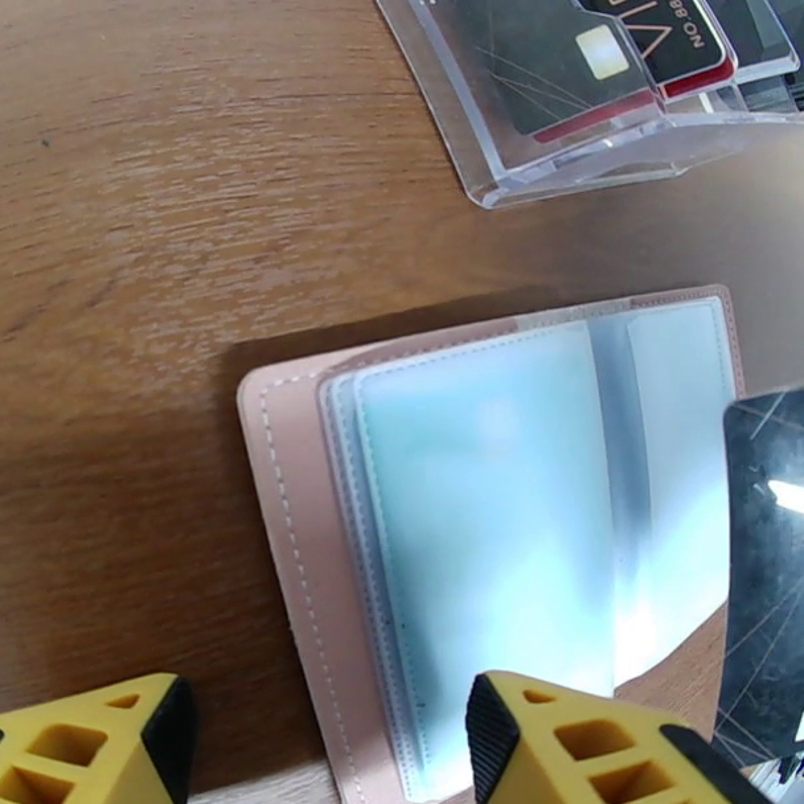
> If this photo were printed and then turned round through a full circle, which side would the black credit card at column 686, row 57 be on, right or left?
Right
> Turn the image upside down: which of the small pink folding wallet at column 492, row 495 or the black credit card at column 686, row 57 would now appear higher?
The small pink folding wallet
> Want the black credit card at column 686, row 57 farther from the image centre? Push it from which side, left or right?
Left
